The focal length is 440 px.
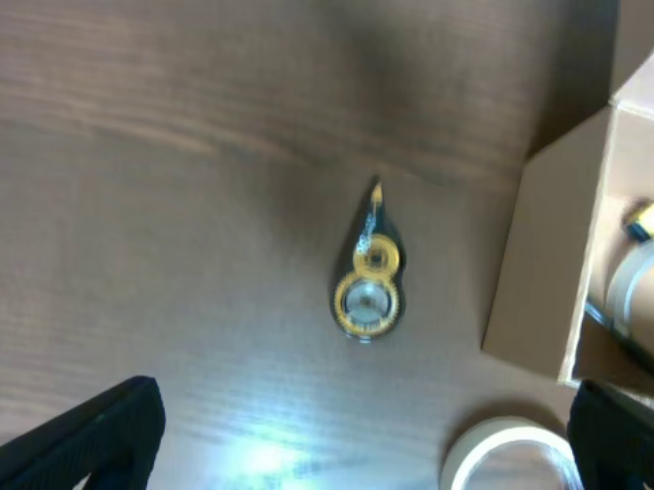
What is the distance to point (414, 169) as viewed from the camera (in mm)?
292

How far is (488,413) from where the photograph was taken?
0.905ft

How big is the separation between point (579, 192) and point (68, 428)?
21.7 cm

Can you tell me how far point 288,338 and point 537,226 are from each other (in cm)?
16.4

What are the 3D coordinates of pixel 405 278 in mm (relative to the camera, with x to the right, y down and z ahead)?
(51, 22, 284)

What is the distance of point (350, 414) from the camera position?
0.275 m

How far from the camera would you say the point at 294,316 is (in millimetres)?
281

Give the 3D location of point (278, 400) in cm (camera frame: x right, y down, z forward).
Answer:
(-2.9, 9.6, 27.6)

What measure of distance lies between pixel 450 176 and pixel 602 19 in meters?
0.169

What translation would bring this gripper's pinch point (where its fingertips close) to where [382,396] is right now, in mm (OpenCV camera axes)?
(28, 62, 182)

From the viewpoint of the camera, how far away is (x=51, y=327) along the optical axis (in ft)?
0.919

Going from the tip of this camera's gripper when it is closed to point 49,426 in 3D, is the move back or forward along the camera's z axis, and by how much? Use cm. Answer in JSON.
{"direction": "back", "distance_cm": 2.1}

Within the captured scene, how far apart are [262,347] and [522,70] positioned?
0.850 ft

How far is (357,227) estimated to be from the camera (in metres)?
0.287

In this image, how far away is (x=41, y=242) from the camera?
28.5 centimetres

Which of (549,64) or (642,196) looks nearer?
(642,196)

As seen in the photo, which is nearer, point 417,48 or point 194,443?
point 194,443

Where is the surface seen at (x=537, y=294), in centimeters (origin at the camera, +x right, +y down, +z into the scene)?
(10.9, 2.6, 22.0)

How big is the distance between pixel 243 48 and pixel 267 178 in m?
0.091

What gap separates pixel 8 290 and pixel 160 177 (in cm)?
11.2

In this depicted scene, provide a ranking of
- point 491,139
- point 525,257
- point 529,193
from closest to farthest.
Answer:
point 525,257, point 529,193, point 491,139

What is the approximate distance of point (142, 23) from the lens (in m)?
0.301

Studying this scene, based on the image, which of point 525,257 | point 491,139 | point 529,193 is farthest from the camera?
point 491,139

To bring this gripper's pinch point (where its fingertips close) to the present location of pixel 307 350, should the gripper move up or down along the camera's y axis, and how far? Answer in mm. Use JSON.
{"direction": "down", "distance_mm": 32}

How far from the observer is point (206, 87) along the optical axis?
297 millimetres

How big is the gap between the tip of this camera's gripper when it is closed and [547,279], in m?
0.158
